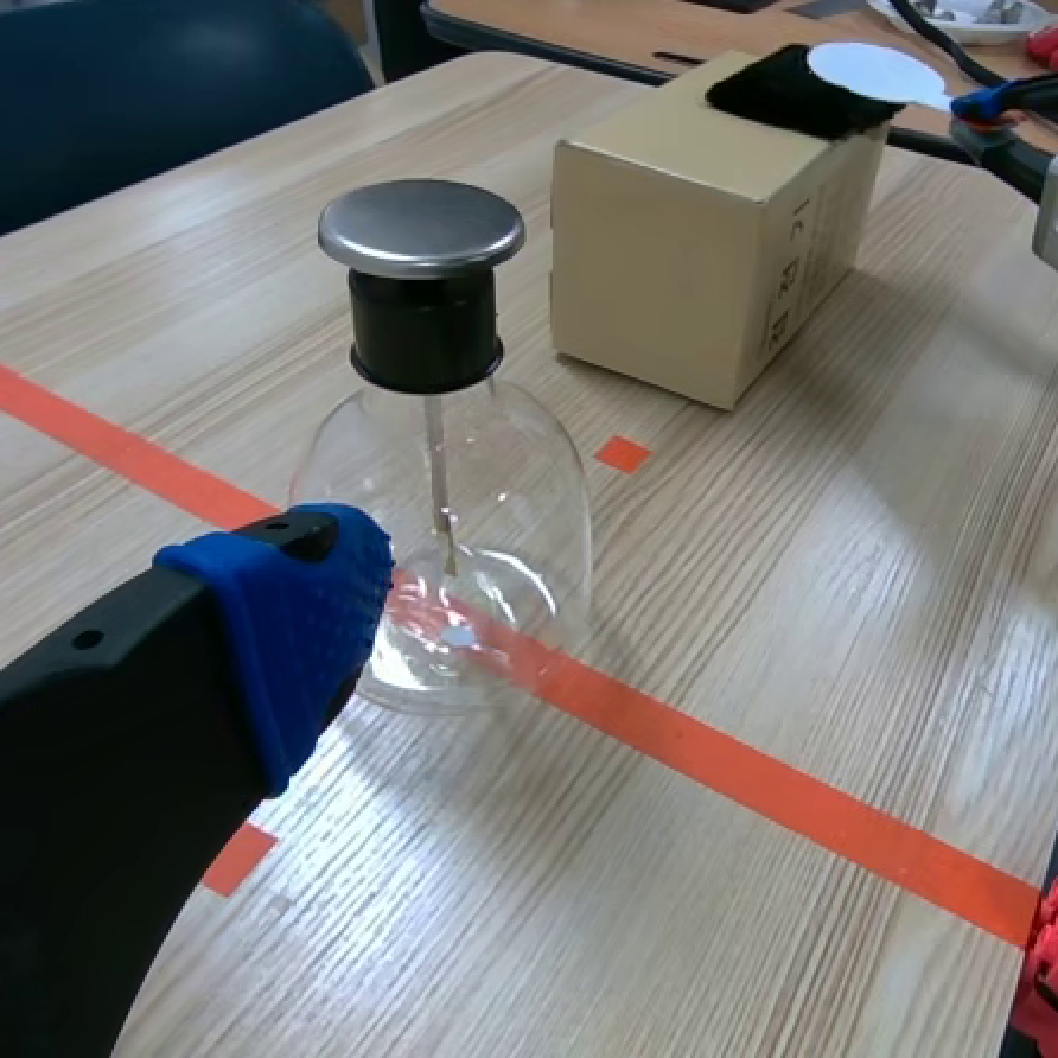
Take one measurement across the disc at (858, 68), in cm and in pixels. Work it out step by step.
True size ~ 6.8 cm
Edge pixels: (806, 57), (945, 88)
Size in pixels = sqrt((945 - 806)**2 + (88 - 57)**2) = 142 px
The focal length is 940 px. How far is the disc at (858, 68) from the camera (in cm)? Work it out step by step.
Distance from the camera = focal length * true size / size in pixels = 940 * 6.8 / 142 = 45.0 cm
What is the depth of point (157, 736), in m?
0.078
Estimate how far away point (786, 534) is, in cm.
37.4
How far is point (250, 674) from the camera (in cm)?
8.9
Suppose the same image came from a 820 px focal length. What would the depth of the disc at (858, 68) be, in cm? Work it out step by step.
Distance from the camera = focal length * true size / size in pixels = 820 * 6.8 / 142 = 39.3 cm
